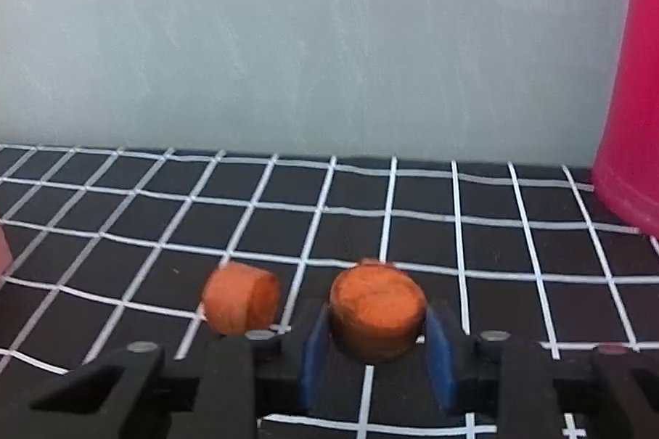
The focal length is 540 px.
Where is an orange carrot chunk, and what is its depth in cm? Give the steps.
Location: (242, 294)
Opposite edges: (202, 292), (276, 308)
Span in the image = sqrt((276 - 202)^2 + (308 - 292)^2) = 76 px
Actual span ≈ 3.0 cm
Depth = focal length * actual span / span in the image = 540 * 3.0 / 76 = 21.3 cm
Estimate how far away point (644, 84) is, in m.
0.277
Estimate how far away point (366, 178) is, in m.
0.333
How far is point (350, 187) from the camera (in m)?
0.323
